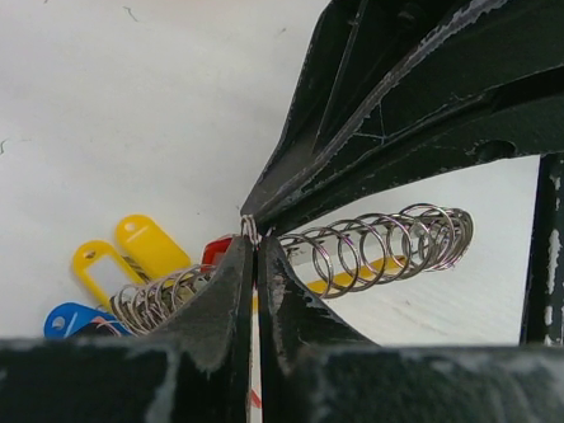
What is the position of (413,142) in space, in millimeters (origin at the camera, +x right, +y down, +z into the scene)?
(34, -18, 127)

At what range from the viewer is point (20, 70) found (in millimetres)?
297

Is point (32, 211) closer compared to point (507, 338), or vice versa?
point (32, 211)

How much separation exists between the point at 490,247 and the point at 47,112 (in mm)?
279

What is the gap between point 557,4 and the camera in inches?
3.27

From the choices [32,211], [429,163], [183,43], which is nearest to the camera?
[429,163]

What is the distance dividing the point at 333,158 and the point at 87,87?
8.86 inches

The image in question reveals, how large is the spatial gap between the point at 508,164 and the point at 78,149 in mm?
281

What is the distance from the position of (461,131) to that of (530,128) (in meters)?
0.01

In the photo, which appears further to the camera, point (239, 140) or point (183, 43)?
point (183, 43)

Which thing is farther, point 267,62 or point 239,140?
point 267,62

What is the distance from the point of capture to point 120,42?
12.82 inches

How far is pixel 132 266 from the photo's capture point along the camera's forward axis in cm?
25.1

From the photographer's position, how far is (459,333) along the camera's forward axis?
0.895 feet

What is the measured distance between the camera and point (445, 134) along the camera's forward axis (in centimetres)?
12.1

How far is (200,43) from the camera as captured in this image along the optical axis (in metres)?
0.34

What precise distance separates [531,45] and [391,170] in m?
0.05

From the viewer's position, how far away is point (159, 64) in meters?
0.32

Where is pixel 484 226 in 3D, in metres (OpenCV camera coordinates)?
(0.126, 0.009, 0.312)

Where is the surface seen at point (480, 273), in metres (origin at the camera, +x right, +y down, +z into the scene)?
(0.116, 0.036, 0.295)

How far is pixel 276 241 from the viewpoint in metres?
0.14

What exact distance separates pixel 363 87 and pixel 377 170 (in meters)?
0.03

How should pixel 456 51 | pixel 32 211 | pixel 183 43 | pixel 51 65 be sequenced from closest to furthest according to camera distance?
1. pixel 456 51
2. pixel 32 211
3. pixel 51 65
4. pixel 183 43
